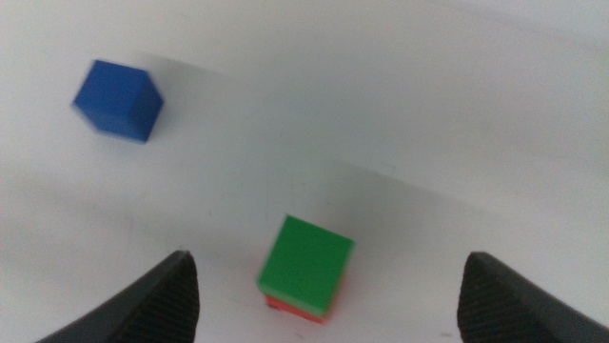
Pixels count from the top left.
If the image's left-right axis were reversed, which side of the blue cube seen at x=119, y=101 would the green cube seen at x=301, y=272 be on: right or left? left
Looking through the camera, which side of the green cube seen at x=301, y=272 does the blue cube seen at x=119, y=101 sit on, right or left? left
